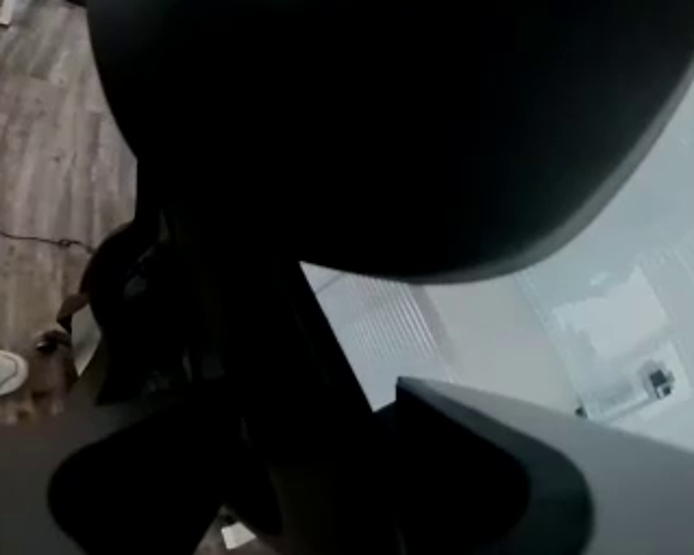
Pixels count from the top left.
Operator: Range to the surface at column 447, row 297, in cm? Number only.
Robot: 86.8
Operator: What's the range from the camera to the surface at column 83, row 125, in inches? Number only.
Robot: 44.4
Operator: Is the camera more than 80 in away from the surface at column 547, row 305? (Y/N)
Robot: N
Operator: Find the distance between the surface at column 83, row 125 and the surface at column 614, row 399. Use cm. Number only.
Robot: 218.9
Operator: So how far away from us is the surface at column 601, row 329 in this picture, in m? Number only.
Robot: 0.773
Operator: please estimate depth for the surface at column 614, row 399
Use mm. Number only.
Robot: 743
